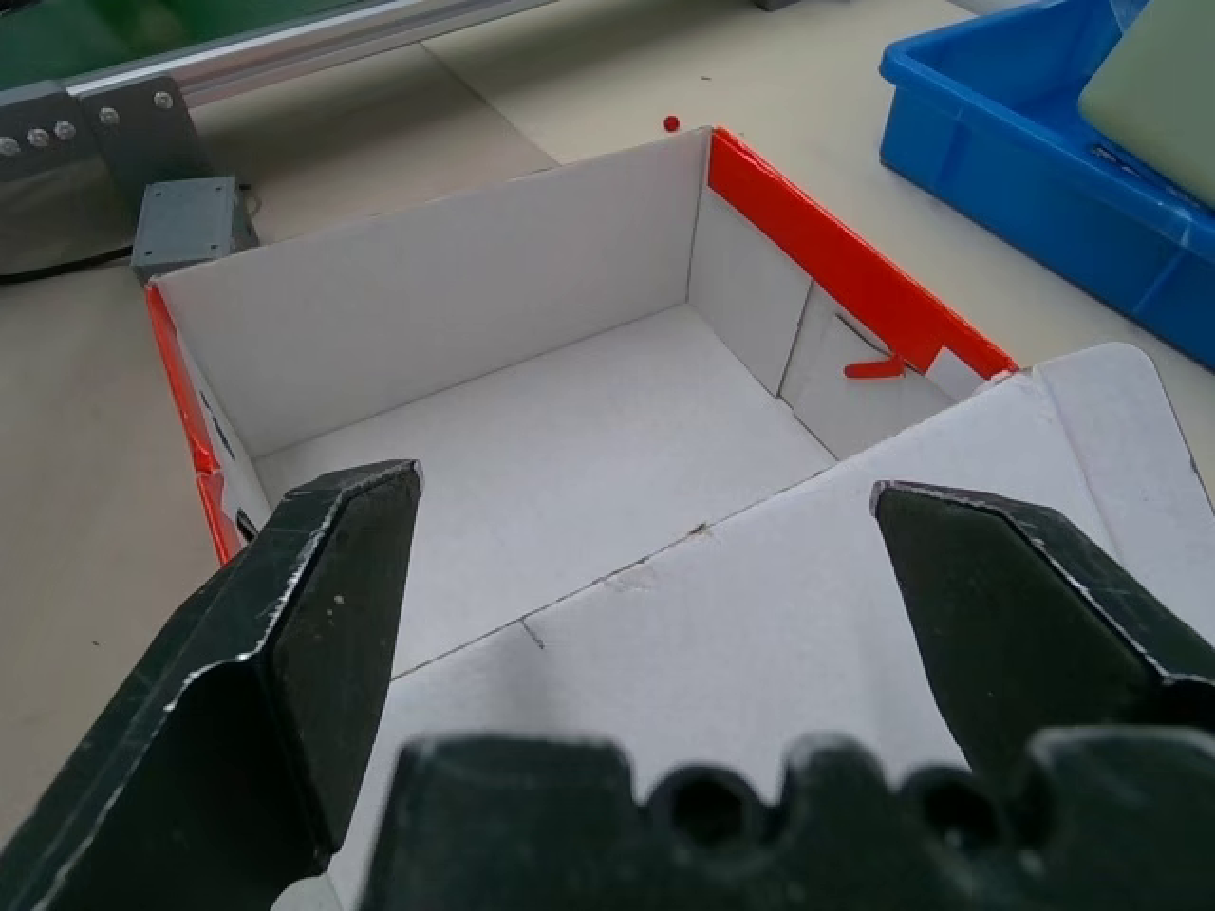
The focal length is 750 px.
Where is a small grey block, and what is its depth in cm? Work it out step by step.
Pixel: (192, 217)
Endpoints: (135, 239), (242, 201)
Size in pixels = sqrt((242 - 135)^2 + (239 - 201)^2) = 114 px
Physical size: about 4.6 cm
Depth = focal length * physical size / size in pixels = 750 * 4.6 / 114 = 30.3 cm
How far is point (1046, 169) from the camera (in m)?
0.335
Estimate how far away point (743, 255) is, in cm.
28.6
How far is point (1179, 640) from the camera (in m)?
0.061
